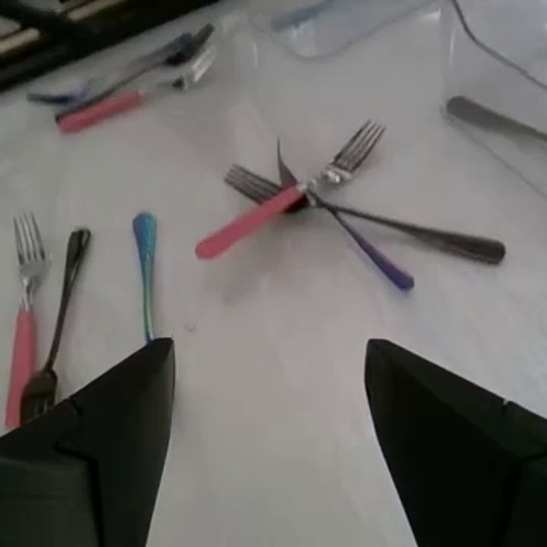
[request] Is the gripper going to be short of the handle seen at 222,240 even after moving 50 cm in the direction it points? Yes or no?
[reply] no
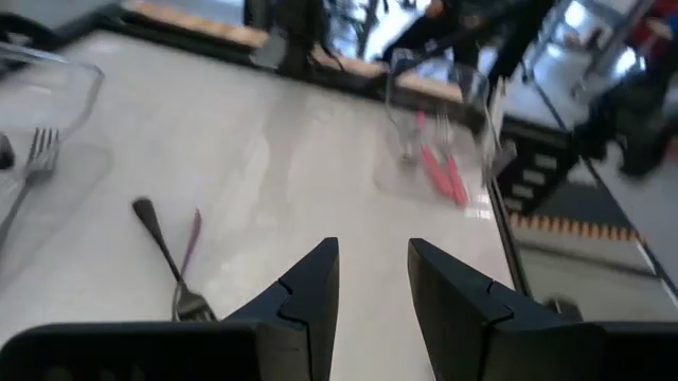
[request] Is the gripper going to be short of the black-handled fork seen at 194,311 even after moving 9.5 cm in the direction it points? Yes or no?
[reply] yes
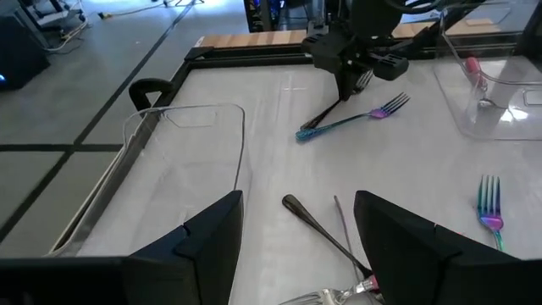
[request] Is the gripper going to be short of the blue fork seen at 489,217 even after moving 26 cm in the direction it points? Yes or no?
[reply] no
